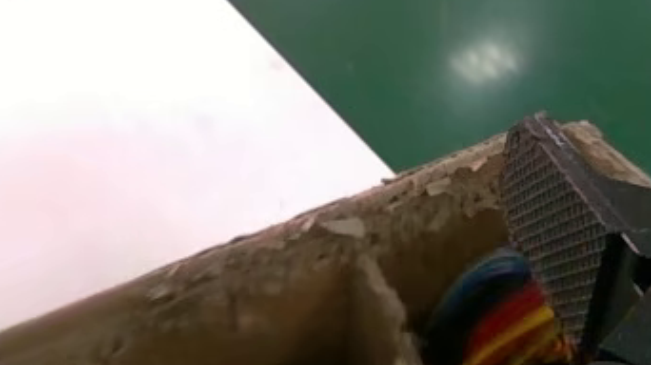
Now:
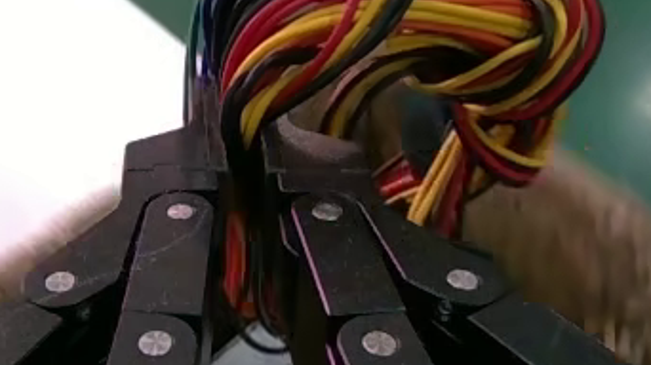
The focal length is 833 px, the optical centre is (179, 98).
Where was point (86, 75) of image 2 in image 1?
[234, 113]
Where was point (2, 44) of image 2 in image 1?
[162, 74]
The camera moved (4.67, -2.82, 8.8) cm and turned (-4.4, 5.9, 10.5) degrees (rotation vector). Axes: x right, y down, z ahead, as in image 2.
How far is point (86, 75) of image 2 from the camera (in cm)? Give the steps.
Match in image 1: (234, 113)
Lens distortion: small
With the camera's turn undone = (234, 113) rotated by (4.4, -5.9, -10.5) degrees = (145, 47)
Disparity in x = 145 − 86 = 59 px
Pixels from centre = 145 − 179 = -34 px
Depth = (focal length × move right − pixels from centre × move ahead) ÷ disparity = (833 × 4.67 − (-34) × 8.8) ÷ 59 = (3890.11 − (-299.2)) ÷ 59 = 4189.31 ÷ 59 = 71.0 cm
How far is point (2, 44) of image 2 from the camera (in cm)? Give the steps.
Match in image 1: (162, 74)
Lens distortion: small
With the camera's turn undone = (162, 74) rotated by (4.4, -5.9, -10.5) degrees = (66, 21)
Disparity in x = 66 − 2 = 64 px
Pixels from centre = 66 − 179 = -113 px
Depth = (focal length × move right − pixels from centre × move ahead) ÷ disparity = (833 × 4.67 − (-113) × 8.8) ÷ 64 = (3890.11 − (-994.4)) ÷ 64 = 4884.51 ÷ 64 = 76.3 cm
